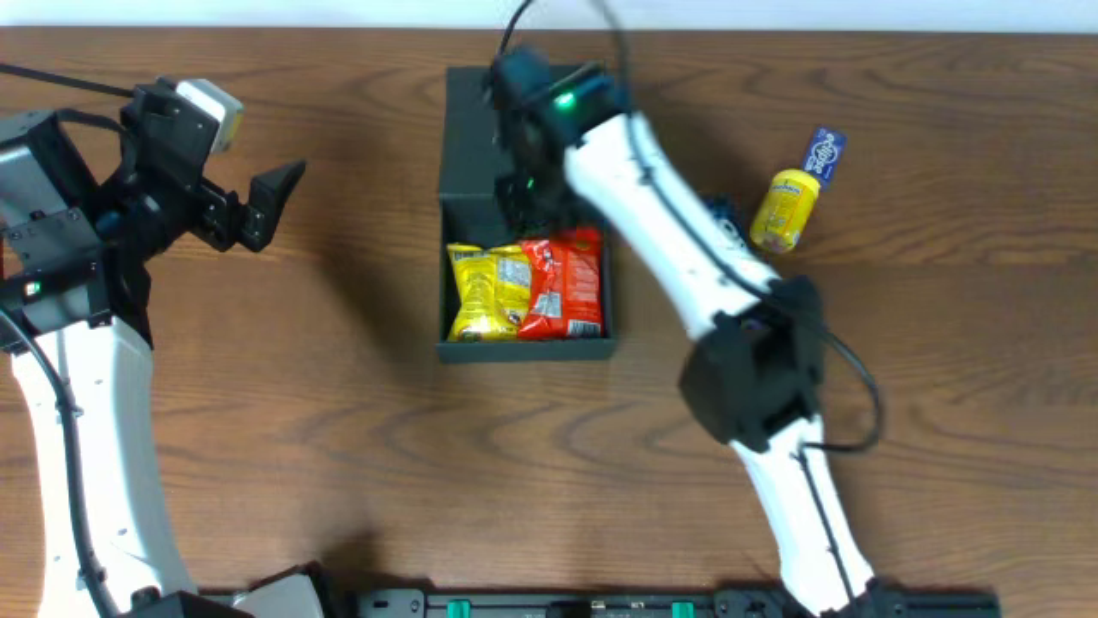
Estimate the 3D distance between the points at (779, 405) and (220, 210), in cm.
44.8
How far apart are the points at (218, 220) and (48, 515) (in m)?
0.267
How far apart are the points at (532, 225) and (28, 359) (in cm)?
43.2
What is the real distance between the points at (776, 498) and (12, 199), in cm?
57.4
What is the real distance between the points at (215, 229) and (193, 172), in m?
0.049
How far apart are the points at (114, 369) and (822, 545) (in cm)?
53.3
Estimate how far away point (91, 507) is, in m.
0.412
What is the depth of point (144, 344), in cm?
50.2
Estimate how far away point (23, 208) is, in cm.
49.4
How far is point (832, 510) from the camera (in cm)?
63.3
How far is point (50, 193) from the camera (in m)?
0.495
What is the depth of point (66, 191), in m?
0.514
